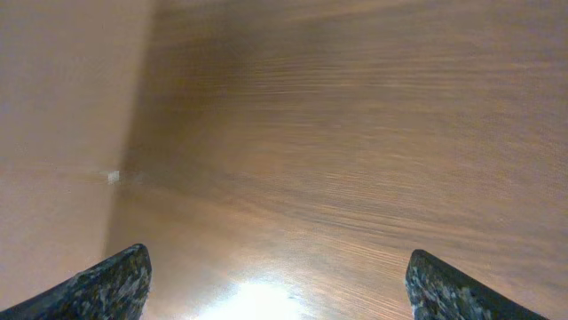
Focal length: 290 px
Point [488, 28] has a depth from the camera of 11 inches.
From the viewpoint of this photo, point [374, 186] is 13 inches away.
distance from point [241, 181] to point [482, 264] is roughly 12 inches
